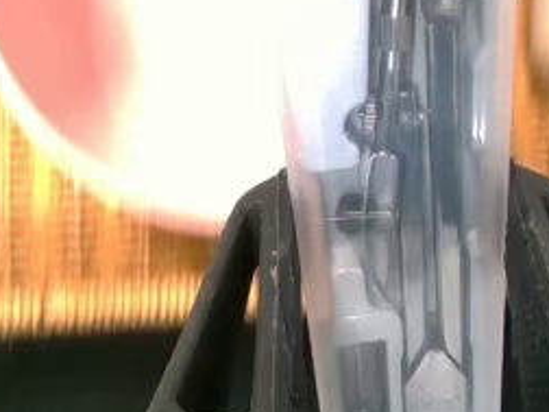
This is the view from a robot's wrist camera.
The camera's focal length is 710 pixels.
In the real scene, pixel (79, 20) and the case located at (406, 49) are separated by 19 cm, point to point.
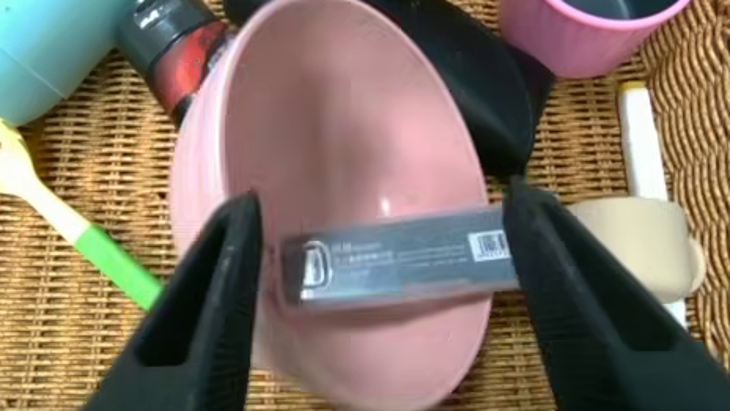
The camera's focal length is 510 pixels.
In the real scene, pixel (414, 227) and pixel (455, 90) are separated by 10 cm, point to point.
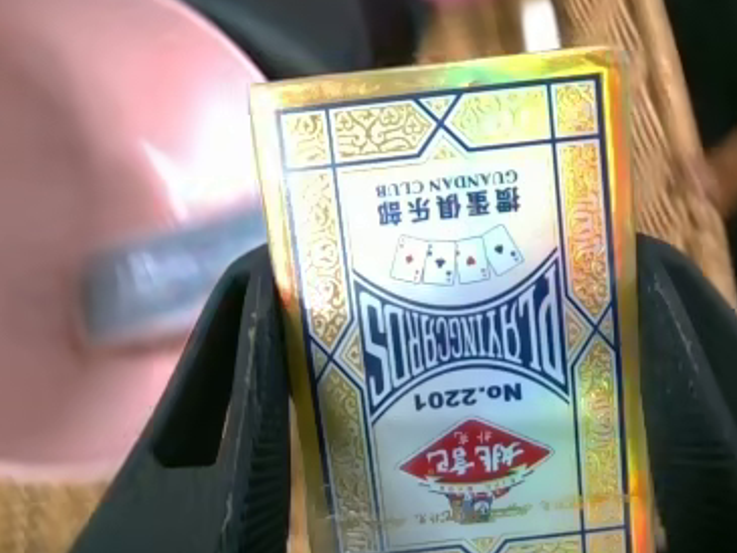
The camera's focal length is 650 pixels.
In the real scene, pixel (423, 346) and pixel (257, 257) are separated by 3 cm, point to point.
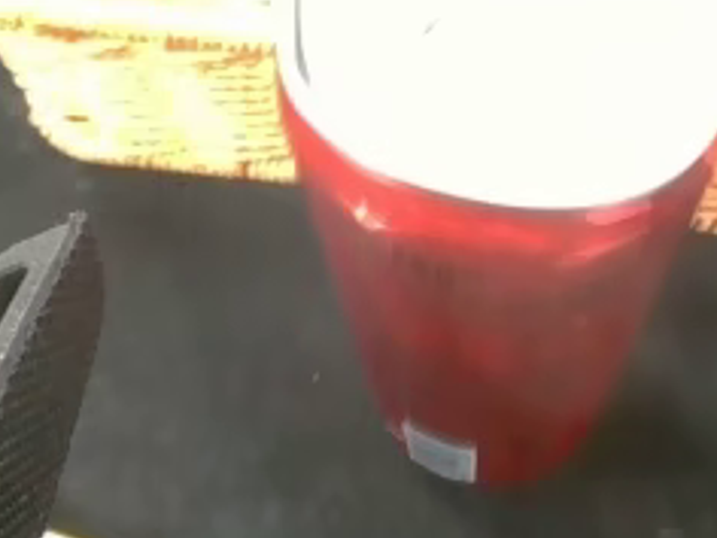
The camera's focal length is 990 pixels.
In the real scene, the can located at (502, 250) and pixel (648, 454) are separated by 12 cm, point to point.
